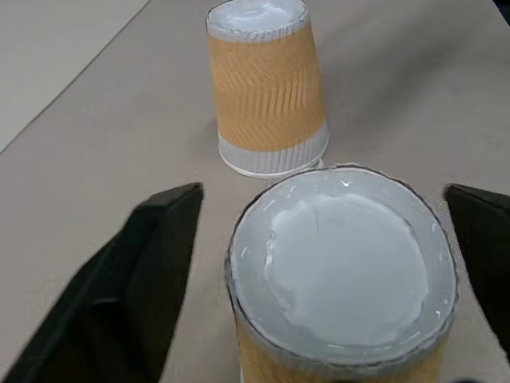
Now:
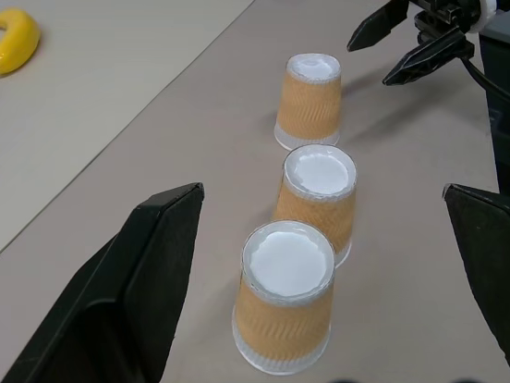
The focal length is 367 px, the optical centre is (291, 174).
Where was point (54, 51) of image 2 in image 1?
out of view
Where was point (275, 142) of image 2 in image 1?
[224, 165]
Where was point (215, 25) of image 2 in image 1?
[111, 22]
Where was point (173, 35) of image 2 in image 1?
[49, 46]
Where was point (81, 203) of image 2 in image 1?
out of view
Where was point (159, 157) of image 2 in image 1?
[11, 249]
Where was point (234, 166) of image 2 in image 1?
hidden
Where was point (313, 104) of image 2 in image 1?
[273, 82]
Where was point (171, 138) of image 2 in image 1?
[37, 204]
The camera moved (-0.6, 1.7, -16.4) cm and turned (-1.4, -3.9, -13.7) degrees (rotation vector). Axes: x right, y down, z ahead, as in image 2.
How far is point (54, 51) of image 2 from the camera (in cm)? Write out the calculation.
Same point in image 1: out of view, so can't triangulate
Depth by eye ≈ 49.1 cm
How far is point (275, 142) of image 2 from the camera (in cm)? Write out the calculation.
Same point in image 1: (224, 165)
Lens distortion: small
With the camera's turn undone = (224, 165) rotated by (1.4, 3.9, 13.7) degrees = (254, 144)
Shift in x = 254 - 275 = -21 px
Pixels from centre = 254 - 291 = -37 px
Depth = (focal length * move right - pixels from centre * move ahead) / shift = (367 * (-0.6) - (-37) * (-16.4)) / (-21) = (-220.2 - 606.8) / (-21) = -827 / (-21) = 39.4 cm
